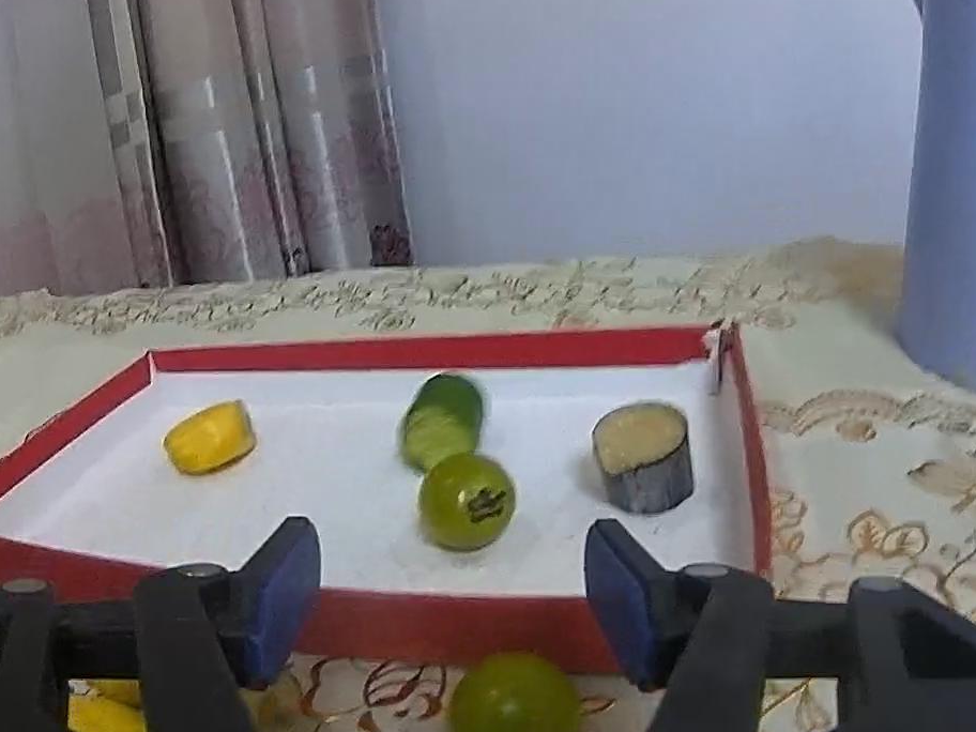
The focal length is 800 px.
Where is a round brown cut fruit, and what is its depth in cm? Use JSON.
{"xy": [638, 441], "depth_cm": 27.9}
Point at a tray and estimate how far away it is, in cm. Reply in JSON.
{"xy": [86, 509], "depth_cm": 34.0}
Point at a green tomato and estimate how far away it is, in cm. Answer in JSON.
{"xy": [519, 702], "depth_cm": 18.2}
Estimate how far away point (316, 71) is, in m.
1.123
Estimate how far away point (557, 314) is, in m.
0.502
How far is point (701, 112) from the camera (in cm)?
103.7
